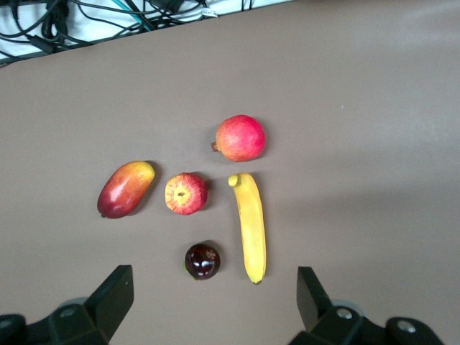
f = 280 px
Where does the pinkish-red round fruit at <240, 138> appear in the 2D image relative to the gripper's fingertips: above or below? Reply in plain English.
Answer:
In the 2D image, the pinkish-red round fruit at <240, 138> is above the gripper's fingertips.
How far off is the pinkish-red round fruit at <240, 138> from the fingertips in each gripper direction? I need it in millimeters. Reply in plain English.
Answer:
Getting the fingertips onto the pinkish-red round fruit at <240, 138> requires moving 22 mm to the right, 95 mm up and 261 mm forward.
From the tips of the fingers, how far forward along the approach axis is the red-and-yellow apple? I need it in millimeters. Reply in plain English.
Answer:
Only counting the approach direction, the red-and-yellow apple is forward of the fingertip plane by 275 mm.
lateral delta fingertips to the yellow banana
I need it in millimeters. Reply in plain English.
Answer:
The off-center distance of the yellow banana from the gripper centerline is 38 mm to the right.
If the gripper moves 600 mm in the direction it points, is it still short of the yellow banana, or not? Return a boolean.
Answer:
false
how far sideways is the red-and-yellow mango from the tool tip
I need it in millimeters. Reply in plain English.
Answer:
To line the gripper up with the red-and-yellow mango, it needs to move 167 mm to the left.
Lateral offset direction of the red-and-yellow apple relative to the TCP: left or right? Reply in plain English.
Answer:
The lateral correction needed for the red-and-yellow apple is to the left.
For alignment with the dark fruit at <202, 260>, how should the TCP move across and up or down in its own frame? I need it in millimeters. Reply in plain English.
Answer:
Aligning the claw with the dark fruit at <202, 260> in the gripper frame takes 39 mm to the left and 101 mm down.
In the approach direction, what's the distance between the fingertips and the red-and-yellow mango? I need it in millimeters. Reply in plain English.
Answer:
Ignoring sideways offset, the red-and-yellow mango is ahead of the fingertips along the gripper's pointing direction by 298 mm.
